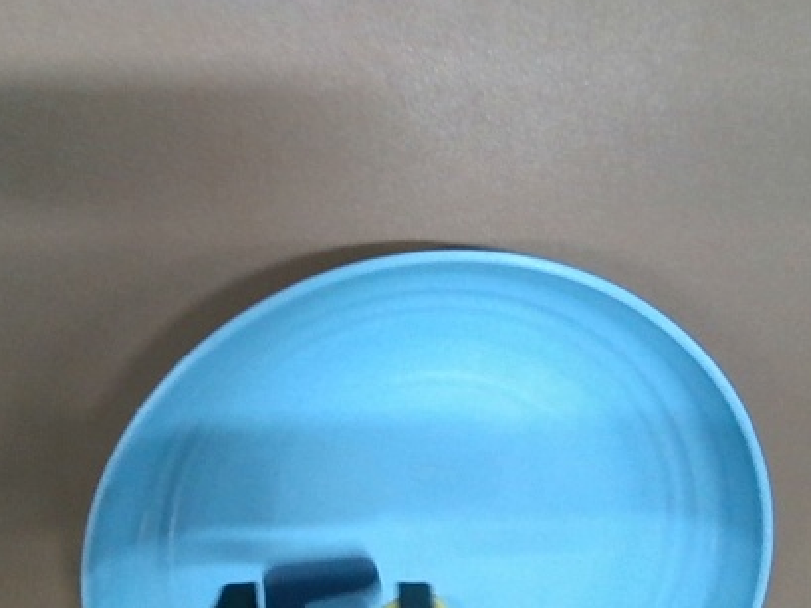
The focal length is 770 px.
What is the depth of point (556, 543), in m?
0.24
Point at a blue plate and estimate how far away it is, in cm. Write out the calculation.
Position in the image: (480, 418)
Opposite edges: (113, 457), (770, 504)
Size in the image = sqrt((770 - 113)**2 + (504 - 457)**2) = 659 px
Physical size ~ 18.3 cm
Distance = focal length * physical size / size in the image = 770 * 18.3 / 659 = 21.4 cm
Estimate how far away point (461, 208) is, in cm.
21.1
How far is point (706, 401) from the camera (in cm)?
21.5
